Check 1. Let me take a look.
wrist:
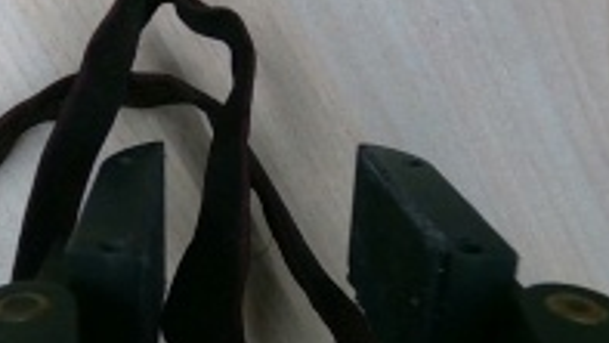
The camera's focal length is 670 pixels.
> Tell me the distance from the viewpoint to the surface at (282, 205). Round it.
approximately 5 inches
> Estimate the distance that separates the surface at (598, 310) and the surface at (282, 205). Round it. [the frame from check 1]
approximately 3 inches
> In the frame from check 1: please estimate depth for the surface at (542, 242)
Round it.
approximately 6 inches
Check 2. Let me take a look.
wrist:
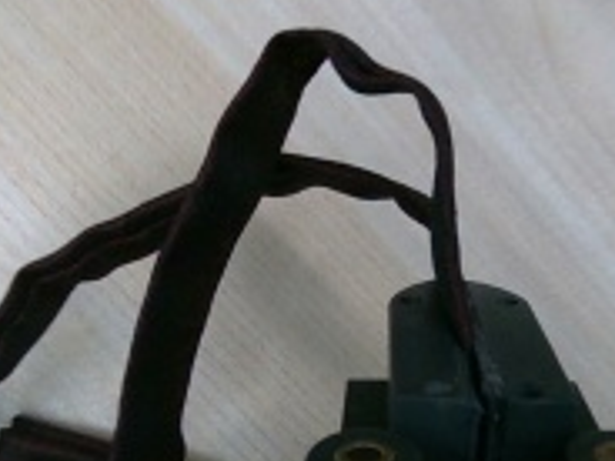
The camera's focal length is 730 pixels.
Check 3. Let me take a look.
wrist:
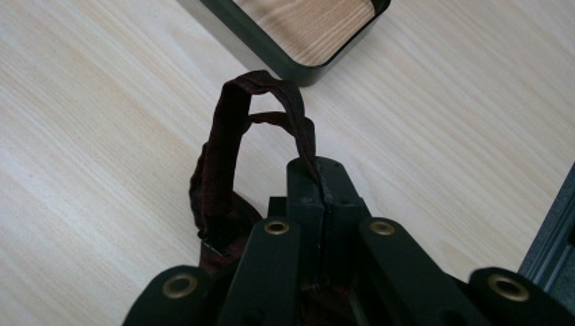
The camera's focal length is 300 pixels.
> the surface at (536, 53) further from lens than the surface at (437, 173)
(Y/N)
Y
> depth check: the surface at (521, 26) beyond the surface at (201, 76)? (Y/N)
Y
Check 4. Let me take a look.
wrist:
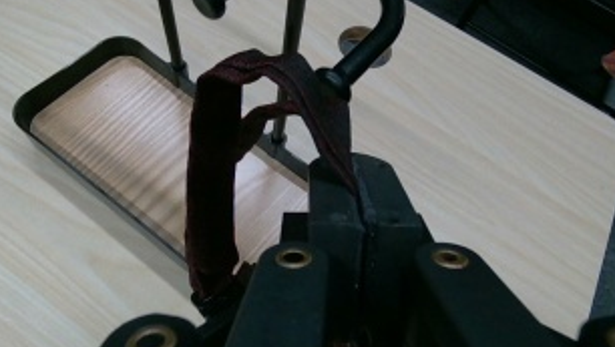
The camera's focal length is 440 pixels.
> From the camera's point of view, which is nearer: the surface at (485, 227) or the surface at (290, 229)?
the surface at (290, 229)
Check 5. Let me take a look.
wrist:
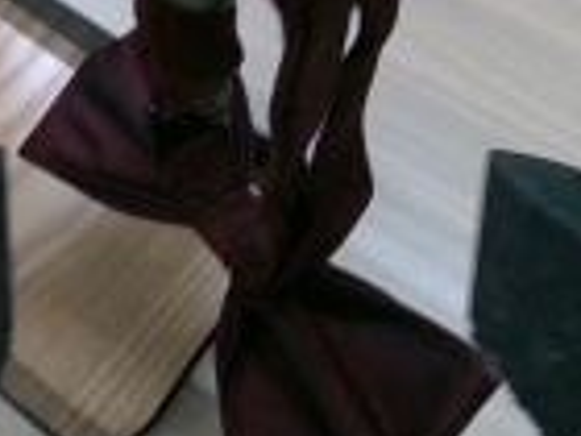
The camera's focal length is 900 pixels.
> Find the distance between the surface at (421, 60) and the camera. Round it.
approximately 12 inches
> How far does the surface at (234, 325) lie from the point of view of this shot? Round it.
approximately 7 inches
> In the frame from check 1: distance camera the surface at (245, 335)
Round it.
approximately 5 inches
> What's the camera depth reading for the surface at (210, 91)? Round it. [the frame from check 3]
approximately 8 inches
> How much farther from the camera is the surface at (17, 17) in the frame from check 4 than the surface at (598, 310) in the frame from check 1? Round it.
11 inches
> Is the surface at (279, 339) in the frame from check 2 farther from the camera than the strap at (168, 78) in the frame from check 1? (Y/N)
Y
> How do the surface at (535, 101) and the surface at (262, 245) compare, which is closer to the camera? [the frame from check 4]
the surface at (262, 245)
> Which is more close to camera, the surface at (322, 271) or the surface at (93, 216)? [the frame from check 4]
the surface at (322, 271)
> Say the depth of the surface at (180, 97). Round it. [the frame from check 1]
approximately 5 inches
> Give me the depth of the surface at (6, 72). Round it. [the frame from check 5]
approximately 11 inches
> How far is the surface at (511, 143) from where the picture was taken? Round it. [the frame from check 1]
approximately 6 inches
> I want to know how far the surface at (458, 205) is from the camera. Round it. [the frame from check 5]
approximately 11 inches
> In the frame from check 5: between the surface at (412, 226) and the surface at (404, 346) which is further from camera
the surface at (412, 226)
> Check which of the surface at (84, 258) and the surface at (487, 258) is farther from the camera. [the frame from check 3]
the surface at (487, 258)
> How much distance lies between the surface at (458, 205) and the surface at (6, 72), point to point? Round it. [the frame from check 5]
approximately 6 inches
